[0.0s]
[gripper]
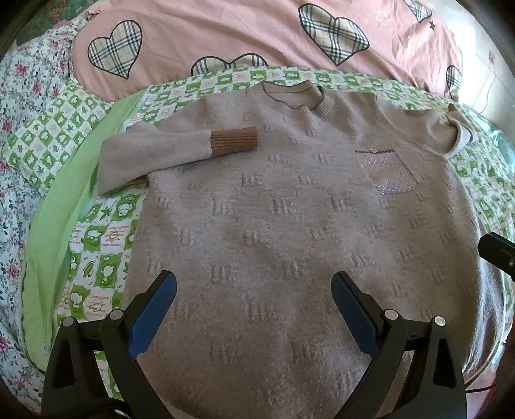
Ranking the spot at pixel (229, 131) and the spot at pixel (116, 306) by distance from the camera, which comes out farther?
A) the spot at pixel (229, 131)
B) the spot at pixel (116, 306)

A

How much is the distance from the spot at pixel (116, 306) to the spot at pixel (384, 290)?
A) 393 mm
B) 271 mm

B

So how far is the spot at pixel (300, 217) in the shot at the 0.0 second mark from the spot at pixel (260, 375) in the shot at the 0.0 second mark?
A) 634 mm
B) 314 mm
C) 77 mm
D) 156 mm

D

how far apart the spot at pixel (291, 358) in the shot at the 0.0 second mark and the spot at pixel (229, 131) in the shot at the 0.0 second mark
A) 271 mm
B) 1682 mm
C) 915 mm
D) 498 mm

A

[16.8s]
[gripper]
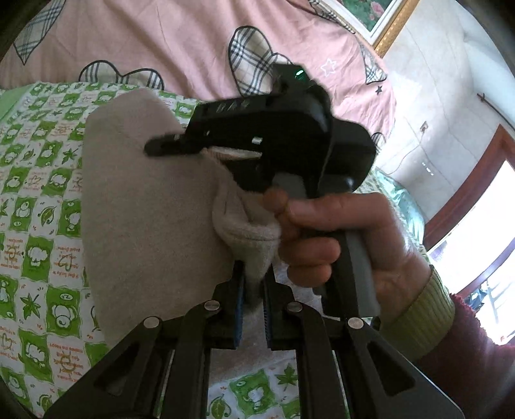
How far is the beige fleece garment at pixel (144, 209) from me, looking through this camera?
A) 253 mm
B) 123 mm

B

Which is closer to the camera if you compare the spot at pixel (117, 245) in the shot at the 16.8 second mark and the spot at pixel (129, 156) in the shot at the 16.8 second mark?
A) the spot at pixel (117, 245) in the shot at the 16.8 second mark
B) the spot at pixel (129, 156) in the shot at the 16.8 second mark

A

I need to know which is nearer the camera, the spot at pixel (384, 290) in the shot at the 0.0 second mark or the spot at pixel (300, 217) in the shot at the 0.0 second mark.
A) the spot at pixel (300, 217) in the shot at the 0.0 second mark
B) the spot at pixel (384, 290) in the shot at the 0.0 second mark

B

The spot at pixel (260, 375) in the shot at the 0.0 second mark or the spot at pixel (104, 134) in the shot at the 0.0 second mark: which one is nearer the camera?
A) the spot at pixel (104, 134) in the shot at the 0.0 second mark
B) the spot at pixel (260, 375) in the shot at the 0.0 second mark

B

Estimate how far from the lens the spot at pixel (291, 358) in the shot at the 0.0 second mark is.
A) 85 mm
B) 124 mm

B

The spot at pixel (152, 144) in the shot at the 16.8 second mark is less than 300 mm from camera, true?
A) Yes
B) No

A

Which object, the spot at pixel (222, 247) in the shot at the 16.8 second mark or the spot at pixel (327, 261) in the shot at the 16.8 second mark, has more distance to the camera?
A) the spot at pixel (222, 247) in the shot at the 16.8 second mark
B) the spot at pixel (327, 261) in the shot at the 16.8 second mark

A

